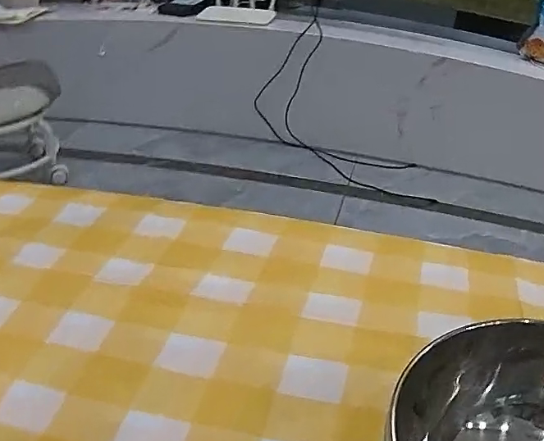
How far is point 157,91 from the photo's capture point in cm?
157.9

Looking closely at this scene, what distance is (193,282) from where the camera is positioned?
1.125 feet

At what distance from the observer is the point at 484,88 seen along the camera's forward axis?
1375 millimetres

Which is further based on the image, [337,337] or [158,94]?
[158,94]

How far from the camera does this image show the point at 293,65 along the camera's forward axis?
1.468m

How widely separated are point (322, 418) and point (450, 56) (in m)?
1.294

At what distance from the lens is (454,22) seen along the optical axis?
5.146 ft

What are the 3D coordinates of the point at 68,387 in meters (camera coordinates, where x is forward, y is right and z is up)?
(0.265, -0.096, -0.072)

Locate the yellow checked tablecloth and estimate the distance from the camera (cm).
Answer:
[79,357], 28.3 cm

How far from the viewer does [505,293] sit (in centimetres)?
35.1

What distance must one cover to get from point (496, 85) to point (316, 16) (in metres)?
0.505

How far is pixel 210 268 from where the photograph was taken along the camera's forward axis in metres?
0.355

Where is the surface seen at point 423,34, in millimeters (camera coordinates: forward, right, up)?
(1565, 383, 509)

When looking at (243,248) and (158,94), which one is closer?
(243,248)

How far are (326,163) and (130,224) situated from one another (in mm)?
1127

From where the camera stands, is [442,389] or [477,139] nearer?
[442,389]

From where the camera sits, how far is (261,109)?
1538mm

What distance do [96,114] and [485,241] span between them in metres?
1.088
